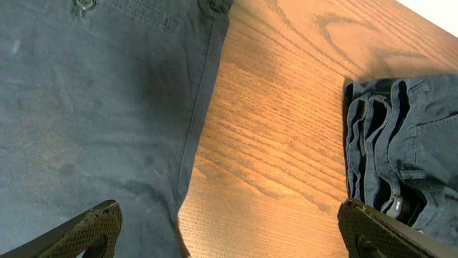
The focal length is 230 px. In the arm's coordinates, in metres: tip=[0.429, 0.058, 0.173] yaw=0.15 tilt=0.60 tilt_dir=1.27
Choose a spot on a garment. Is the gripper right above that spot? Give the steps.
Garment: pixel (110, 61)
Going straight down, the gripper lands at: (185, 170)
Error right in the image ≈ -0.072 m
Error up in the image ≈ 0.099 m
Image right, in the arm's axes = (cos(yaw), sin(yaw)) = (cos(0.15), sin(0.15)) = (0.989, 0.149)
Image up, in the arm's axes = (-sin(yaw), cos(yaw)) = (-0.149, 0.989)
Move = error right × image right + error up × image up = -0.072 × (0.989, 0.149) + 0.099 × (-0.149, 0.989) = (-0.086, 0.087) m
New position = tip + move = (0.429, 0.058) + (-0.086, 0.087) = (0.343, 0.145) m
Distance to move = √((-0.086)² + 0.087²) = 0.122 m
Lined up (within 0.02 m)? 0.122 ≥ 0.02, so no
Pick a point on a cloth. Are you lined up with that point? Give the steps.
Cloth: pixel (404, 117)
Going straight down, the gripper lands at: (185, 170)
Error right in the image ≈ 0.309 m
Error up in the image ≈ 0.073 m
Image right, in the arm's axes = (cos(yaw), sin(yaw)) = (cos(0.15), sin(0.15)) = (0.989, 0.149)
Image up, in the arm's axes = (-sin(yaw), cos(yaw)) = (-0.149, 0.989)
Move = error right × image right + error up × image up = 0.309 × (0.989, 0.149) + 0.073 × (-0.149, 0.989) = (0.295, 0.118) m
New position = tip + move = (0.429, 0.058) + (0.295, 0.118) = (0.724, 0.176) m
Distance to move = √(0.295² + 0.118²) = 0.318 m
Lined up (within 0.02 m)? 0.318 ≥ 0.02, so no
